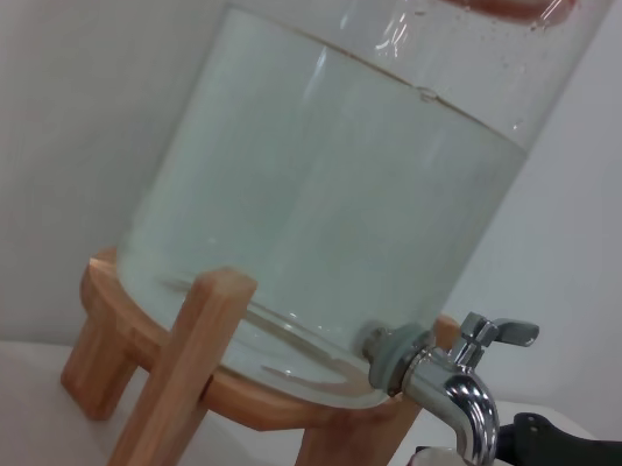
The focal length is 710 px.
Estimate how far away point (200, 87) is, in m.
0.289
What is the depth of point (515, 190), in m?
0.630
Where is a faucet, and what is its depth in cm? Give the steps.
Location: (454, 383)
Endpoints: (362, 347), (488, 391)
Span in pixels = sqrt((488 - 362)^2 + (391 - 347)^2) = 133 px
Physical span ≈ 5.0 cm
Distance = focal length * physical span / span in pixels = 710 * 5.0 / 133 = 26.7 cm
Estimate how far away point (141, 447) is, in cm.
25.2
